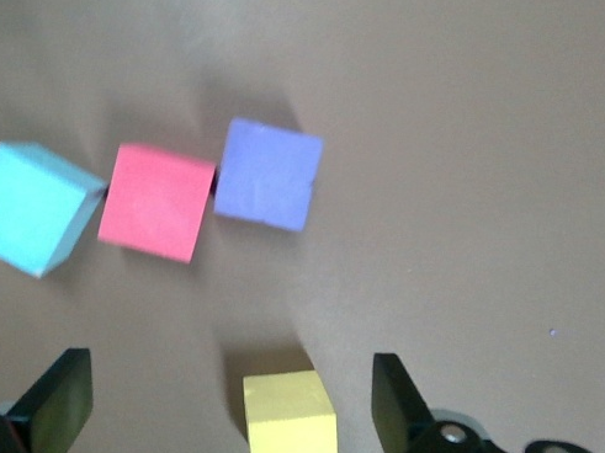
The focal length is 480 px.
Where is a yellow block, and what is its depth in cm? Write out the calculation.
Pixel: (292, 432)
Edges: (248, 436), (337, 427)
Apparent size = sqrt((337 - 248)**2 + (436 - 427)**2) = 89 px
Real size ~ 5.8 cm
Depth = focal length * real size / apparent size = 480 * 5.8 / 89 = 31.3 cm
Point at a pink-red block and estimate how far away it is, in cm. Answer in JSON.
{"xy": [157, 201], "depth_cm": 29.3}
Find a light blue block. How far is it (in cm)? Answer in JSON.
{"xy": [26, 208], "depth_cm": 28.8}
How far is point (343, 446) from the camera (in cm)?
38.9
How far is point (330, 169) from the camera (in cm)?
36.1
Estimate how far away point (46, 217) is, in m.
0.29
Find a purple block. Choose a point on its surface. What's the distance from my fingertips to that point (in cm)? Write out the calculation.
Where the fingertips would meet: pixel (232, 377), depth ~ 16.4 cm
Purple block: pixel (270, 174), depth ~ 29.9 cm
Forward = object depth - fingertip depth = 29.9 - 16.4 = 13.5 cm
Right of the fingertips ~ 1.5 cm
Down from the fingertips ~ -7.7 cm
Total distance = sqrt(forward**2 + right**2 + down**2) = sqrt(13.5**2 + 1.5**2 + (-7.7)**2) = 15.6 cm
